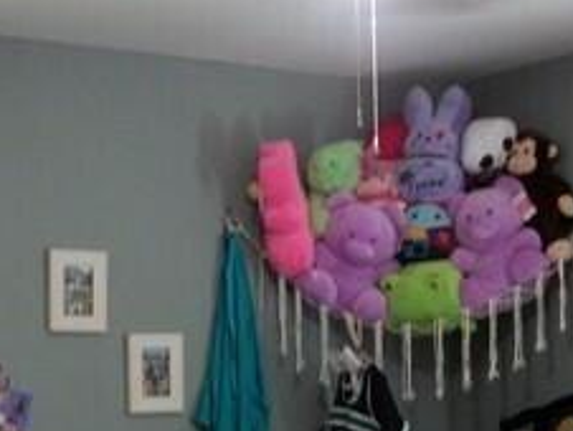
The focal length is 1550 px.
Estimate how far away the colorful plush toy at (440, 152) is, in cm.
459.8
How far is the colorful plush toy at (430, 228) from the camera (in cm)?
458.6
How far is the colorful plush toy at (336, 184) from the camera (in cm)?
456.2
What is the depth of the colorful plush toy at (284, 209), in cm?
451.6
